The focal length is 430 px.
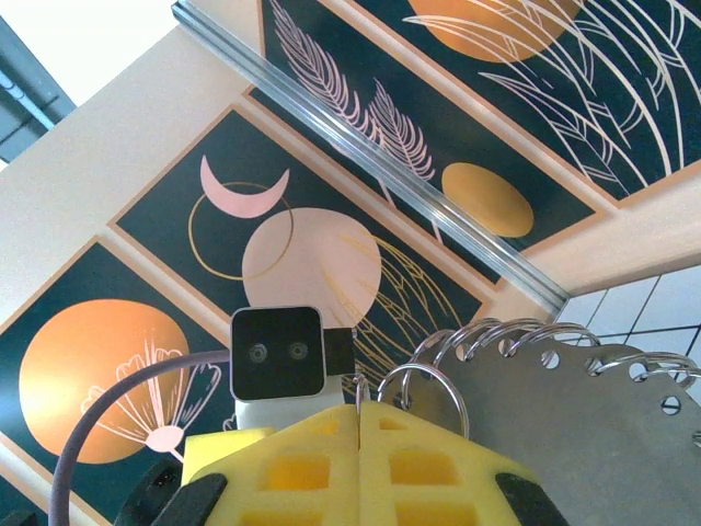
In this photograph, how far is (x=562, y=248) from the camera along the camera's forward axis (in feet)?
2.338

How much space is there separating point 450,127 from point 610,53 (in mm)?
256

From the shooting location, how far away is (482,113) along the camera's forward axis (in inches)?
23.20

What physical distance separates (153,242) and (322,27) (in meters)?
0.453

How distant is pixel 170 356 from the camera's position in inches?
28.31

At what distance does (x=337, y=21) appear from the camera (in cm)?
62.5

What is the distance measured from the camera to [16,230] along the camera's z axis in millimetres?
721

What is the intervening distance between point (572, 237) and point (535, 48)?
31.8 cm

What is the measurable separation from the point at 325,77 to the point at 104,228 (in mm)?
467

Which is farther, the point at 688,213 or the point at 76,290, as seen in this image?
the point at 76,290

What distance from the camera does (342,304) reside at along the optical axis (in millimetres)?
780

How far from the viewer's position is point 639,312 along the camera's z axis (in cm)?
56.2

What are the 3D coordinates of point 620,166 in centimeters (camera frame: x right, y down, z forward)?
(32.5, -12.2, 51.6)

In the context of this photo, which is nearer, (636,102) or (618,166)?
(636,102)

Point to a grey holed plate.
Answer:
(570, 422)

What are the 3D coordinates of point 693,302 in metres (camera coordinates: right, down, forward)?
(0.390, 0.040, 0.486)

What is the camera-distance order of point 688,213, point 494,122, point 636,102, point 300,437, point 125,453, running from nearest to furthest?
point 300,437 < point 636,102 < point 688,213 < point 494,122 < point 125,453

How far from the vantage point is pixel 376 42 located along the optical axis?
609 mm
